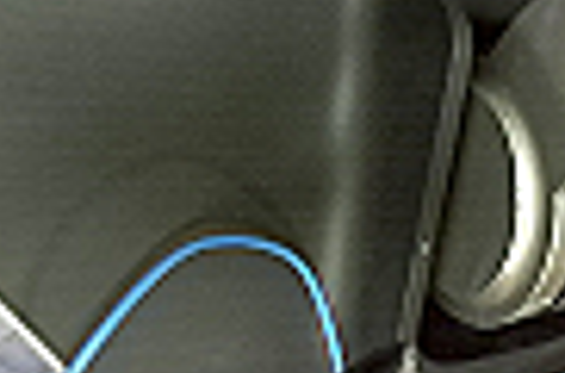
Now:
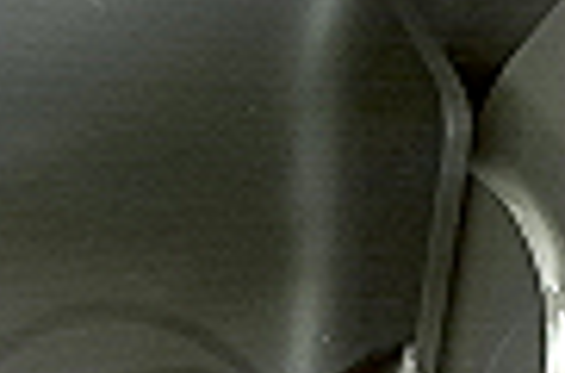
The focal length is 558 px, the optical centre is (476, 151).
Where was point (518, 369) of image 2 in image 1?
[495, 242]
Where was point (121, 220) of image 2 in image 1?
[210, 101]
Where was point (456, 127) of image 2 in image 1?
[461, 51]
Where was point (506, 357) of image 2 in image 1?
[487, 233]
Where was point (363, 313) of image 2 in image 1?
[381, 197]
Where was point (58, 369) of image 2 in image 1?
[162, 203]
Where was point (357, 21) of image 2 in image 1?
out of view
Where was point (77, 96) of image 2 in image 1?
[188, 5]
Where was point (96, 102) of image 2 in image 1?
[200, 11]
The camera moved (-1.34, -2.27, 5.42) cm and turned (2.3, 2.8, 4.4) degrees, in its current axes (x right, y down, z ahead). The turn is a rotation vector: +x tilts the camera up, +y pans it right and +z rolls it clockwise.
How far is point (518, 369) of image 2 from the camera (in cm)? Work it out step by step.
Match in image 1: (495, 242)
Lens distortion: small
Corrected for the turn = (495, 242) rotated by (-2.3, -2.8, -4.4) degrees = (476, 264)
Disparity in y = 264 - 369 = -105 px
Pixels from centre = 264 - 151 = 113 px
Depth = (focal length * move down - pixels from centre * move ahead) / disparity = (558 * (-2.27) - 113 * 5.42) / (-105) = (-1266.66 - 612.46) / (-105) = -1879.12 / (-105) = 17.9 cm
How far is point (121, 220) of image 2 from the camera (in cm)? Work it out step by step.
Match in image 1: (210, 101)
Lens distortion: small
Corrected for the turn = (210, 101) rotated by (-2.3, -2.8, -4.4) degrees = (174, 145)
Disparity in y = 145 - 220 = -75 px
Pixels from centre = 145 - 151 = -6 px
Depth = (focal length * move down - pixels from centre * move ahead) / disparity = (558 * (-2.27) - (-6) * 5.42) / (-75) = (-1266.66 - (-32.52)) / (-75) = -1234.14 / (-75) = 16.5 cm
